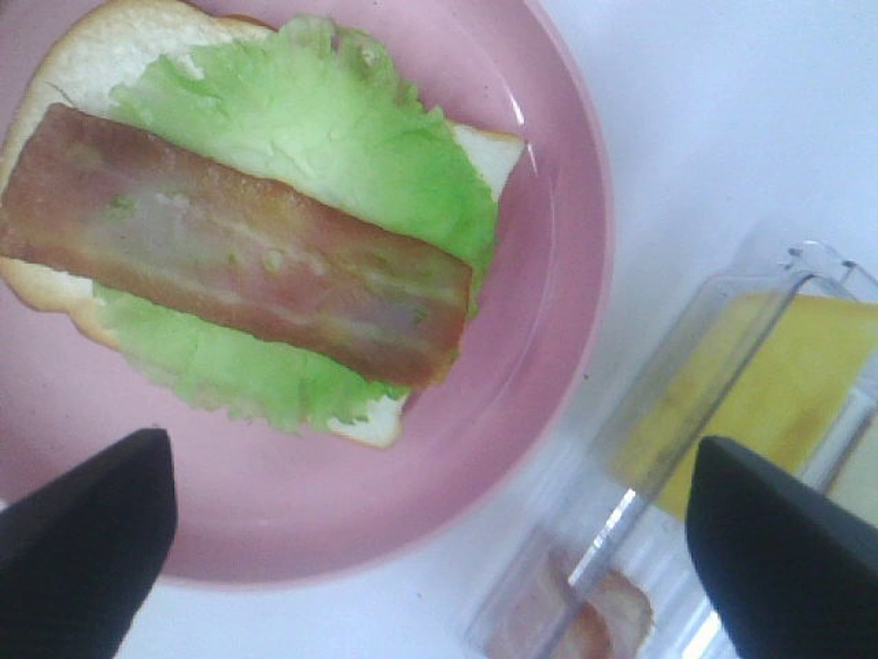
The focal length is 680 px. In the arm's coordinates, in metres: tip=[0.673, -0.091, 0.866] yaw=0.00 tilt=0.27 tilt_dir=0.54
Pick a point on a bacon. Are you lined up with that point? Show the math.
Bacon: at (107, 205)
Going straight down, the gripper lands at: (364, 342)
Gap right in the image ≈ -0.066 m
Gap up in the image ≈ 0.042 m
Image right, in the arm's axes = (cos(yaw), sin(yaw)) = (cos(0.00), sin(0.00)) = (1.000, 0.000)
Image up, in the arm's axes = (-sin(yaw), cos(yaw)) = (0.000, 1.000)
Move = gap right × image right + gap up × image up = -0.066 × (1.000, 0.000) + 0.042 × (0.000, 1.000) = (-0.066, 0.042) m
Target = tip + move = (0.673, -0.091) + (-0.066, 0.042) = (0.607, -0.049) m
Length of the move = √((-0.066)² + 0.042²) = 0.078 m
Lined up (within 0.02 m)? 0.078 ≥ 0.02, so no
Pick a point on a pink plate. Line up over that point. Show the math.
Pink plate: at (279, 507)
Going straight down, the gripper lands at: (364, 342)
Gap right in the image ≈ -0.027 m
Gap up in the image ≈ -0.061 m
Image right, in the arm's axes = (cos(yaw), sin(yaw)) = (cos(0.00), sin(0.00)) = (1.000, 0.000)
Image up, in the arm's axes = (-sin(yaw), cos(yaw)) = (0.000, 1.000)
Move = gap right × image right + gap up × image up = -0.027 × (1.000, 0.000) + (-0.061) × (0.000, 1.000) = (-0.027, -0.061) m
Target = tip + move = (0.673, -0.091) + (-0.027, -0.061) = (0.646, -0.152) m
Length of the move = √((-0.027)² + (-0.061)²) = 0.067 m
Lined up already (within 0.02 m)? 0.067 ≥ 0.02, so no
